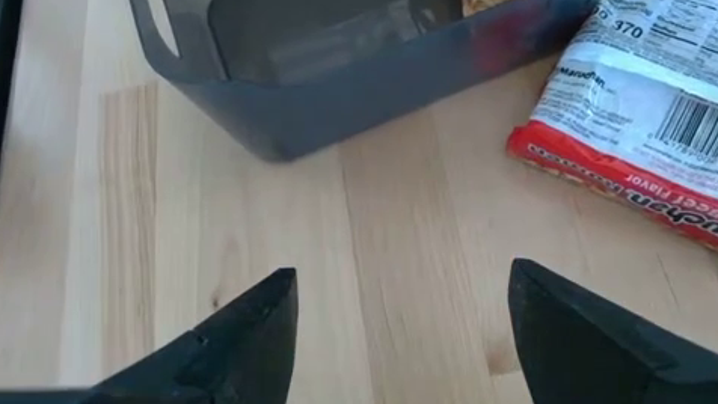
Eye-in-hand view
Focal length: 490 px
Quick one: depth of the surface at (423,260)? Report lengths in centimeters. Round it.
That's 20 cm.
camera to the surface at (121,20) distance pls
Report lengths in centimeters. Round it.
About 29 cm.
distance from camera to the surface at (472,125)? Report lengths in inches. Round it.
Close to 9 in.
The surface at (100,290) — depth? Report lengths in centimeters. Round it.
Close to 22 cm.
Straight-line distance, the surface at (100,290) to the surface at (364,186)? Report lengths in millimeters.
Looks like 128 mm.
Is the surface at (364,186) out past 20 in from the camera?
no
